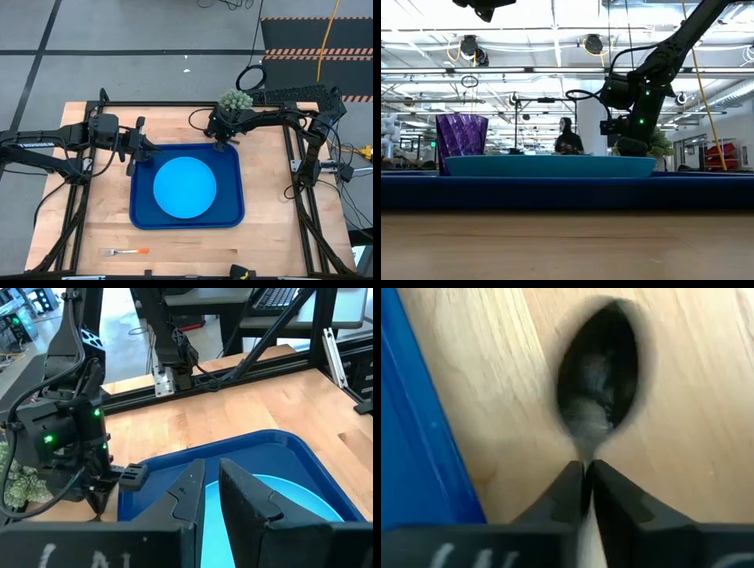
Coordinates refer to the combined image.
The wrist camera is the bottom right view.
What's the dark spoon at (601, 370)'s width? 26 millimetres
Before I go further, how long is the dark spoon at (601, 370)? 50 millimetres
